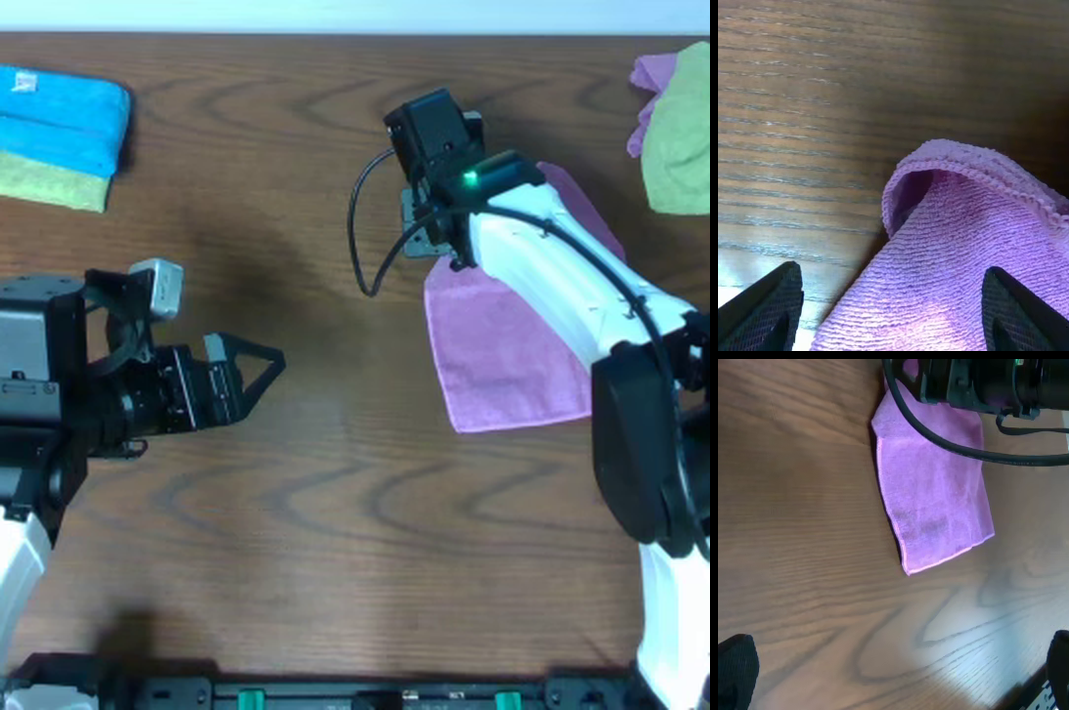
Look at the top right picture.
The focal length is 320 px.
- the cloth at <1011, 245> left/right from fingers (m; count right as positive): 0.06
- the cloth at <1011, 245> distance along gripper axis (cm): 5
